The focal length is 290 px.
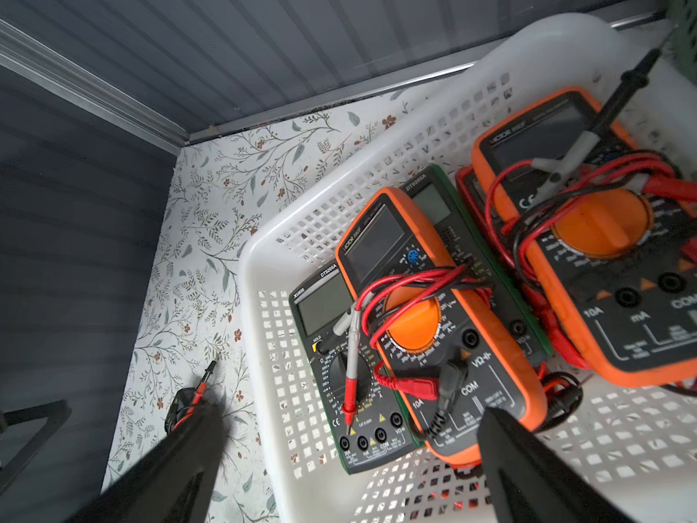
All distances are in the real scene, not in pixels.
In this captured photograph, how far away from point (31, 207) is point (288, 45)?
1.650 ft

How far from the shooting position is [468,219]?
23.5 centimetres

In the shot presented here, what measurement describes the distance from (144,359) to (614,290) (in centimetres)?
68.8

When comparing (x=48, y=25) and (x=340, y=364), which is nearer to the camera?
(x=340, y=364)

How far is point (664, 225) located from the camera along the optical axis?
15.1 centimetres

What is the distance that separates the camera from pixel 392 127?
0.257 m

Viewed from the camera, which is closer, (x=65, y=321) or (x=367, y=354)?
(x=367, y=354)

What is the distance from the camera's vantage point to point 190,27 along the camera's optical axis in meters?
0.410

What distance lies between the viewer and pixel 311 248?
347 millimetres

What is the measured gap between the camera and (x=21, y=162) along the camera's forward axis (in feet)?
1.614

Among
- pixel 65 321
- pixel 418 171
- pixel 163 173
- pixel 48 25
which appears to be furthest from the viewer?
pixel 163 173

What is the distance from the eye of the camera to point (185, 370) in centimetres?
49.9

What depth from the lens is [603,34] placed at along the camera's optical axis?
18.7 centimetres

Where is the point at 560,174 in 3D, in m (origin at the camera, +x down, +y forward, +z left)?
(-0.050, 0.178, -0.131)

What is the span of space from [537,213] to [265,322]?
0.250 meters

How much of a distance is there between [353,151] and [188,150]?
428mm

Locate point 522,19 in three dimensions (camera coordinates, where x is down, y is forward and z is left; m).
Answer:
(-0.252, 0.321, -0.194)

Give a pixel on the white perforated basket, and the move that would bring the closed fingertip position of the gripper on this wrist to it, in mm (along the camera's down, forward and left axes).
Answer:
(255, 253), offset (-58, 223, 102)
